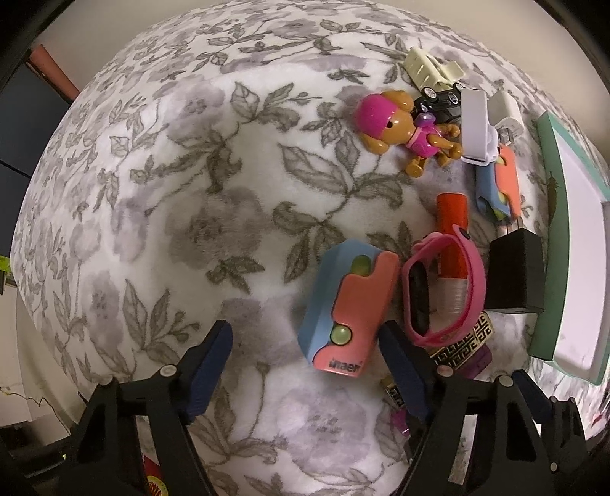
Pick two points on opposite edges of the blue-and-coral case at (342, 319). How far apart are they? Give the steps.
Actual size ≈ 7.0 cm
Edges: (325, 371), (369, 244)
Size in pixels = √((369 - 325)² + (371 - 244)²) = 134 px
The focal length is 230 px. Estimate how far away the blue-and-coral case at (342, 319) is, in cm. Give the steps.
Depth = focal length · actual size / size in pixels = 230 · 7.0 / 134 = 12.0 cm
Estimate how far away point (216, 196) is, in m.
0.150
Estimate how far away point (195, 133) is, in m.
0.161
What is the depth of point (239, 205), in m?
0.147
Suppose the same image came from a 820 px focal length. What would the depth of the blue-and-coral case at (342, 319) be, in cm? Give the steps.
Depth = focal length · actual size / size in pixels = 820 · 7.0 / 134 = 42.8 cm
